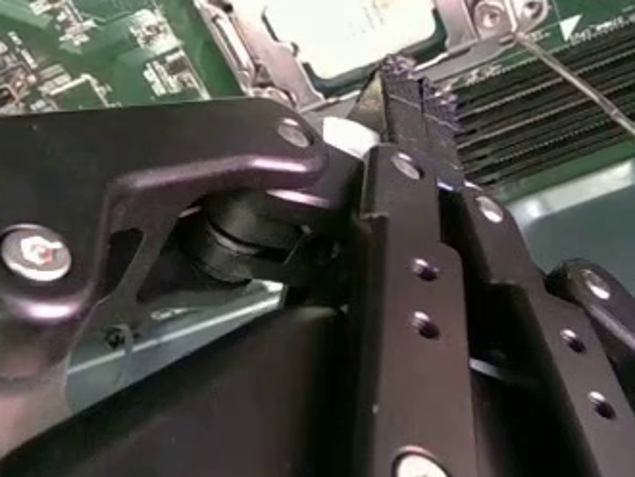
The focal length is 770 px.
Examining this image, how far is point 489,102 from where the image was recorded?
0.765ft

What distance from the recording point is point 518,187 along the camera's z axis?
253mm

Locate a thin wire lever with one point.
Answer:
(595,95)

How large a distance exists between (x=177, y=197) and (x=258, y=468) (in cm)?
3.9

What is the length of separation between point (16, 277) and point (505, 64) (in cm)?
18.9

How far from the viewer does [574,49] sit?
22.2cm

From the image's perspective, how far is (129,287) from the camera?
97mm

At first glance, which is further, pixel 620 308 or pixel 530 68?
pixel 530 68

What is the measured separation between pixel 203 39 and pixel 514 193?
0.114 metres

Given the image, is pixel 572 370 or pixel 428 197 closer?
pixel 572 370

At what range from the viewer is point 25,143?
83 millimetres

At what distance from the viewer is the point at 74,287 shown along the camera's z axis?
2.81 inches

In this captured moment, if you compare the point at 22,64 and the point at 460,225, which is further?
the point at 22,64

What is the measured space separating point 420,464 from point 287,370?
18 millimetres

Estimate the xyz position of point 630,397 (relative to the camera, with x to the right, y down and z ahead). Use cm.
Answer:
(4.3, 2.2, 10.5)

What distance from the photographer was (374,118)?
0.147 m

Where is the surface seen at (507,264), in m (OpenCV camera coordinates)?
(0.027, 0.004, 0.110)

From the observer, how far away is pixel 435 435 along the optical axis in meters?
0.070
